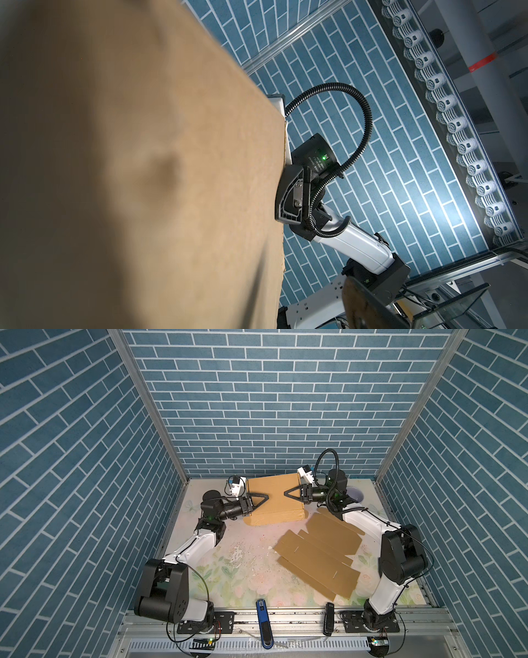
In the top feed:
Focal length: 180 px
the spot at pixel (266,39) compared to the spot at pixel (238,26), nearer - the spot at pixel (238,26)
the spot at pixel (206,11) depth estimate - 45.0 centimetres
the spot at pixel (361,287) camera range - 8.1 centimetres
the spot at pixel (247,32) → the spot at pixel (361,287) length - 71.0 centimetres
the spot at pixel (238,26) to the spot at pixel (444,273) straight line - 111.6 centimetres
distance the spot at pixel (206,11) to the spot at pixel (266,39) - 29.1 centimetres
